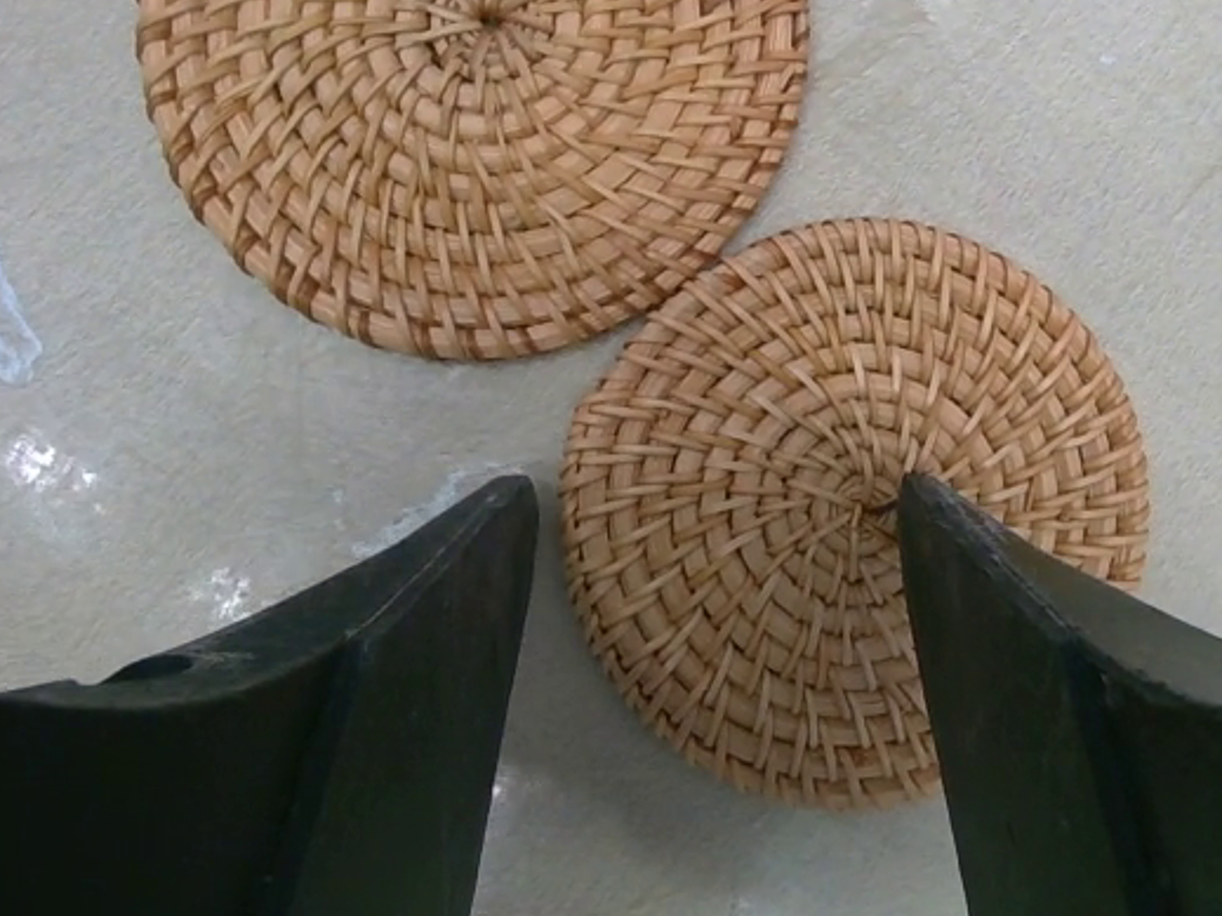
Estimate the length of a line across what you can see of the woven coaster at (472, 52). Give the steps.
True span ≈ 10.7 cm
Edges: (144, 81), (801, 81)
Span in the image = 801 - 144 = 657 px
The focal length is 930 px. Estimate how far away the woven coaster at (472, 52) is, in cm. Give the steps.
Distance = focal length × true span / span in the image = 930 × 10.7 / 657 = 15.1 cm
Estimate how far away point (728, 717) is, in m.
0.154
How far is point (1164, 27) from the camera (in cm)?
16.6
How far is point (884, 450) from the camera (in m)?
0.158
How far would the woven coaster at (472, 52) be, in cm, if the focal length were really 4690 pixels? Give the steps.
Distance = focal length × true span / span in the image = 4690 × 10.7 / 657 = 76.4 cm
